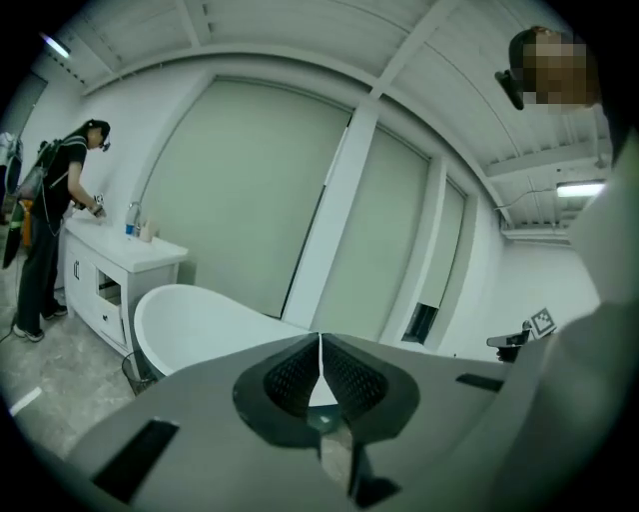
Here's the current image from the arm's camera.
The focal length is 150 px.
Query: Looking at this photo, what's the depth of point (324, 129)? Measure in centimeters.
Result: 109.4 centimeters.
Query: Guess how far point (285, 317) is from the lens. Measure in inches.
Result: 41.8 inches.
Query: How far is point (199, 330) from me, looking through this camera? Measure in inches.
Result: 27.2 inches.
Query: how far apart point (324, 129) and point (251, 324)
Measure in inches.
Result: 65.8 inches.
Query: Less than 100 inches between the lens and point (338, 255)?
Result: Yes.
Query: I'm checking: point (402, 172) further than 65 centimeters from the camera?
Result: Yes.
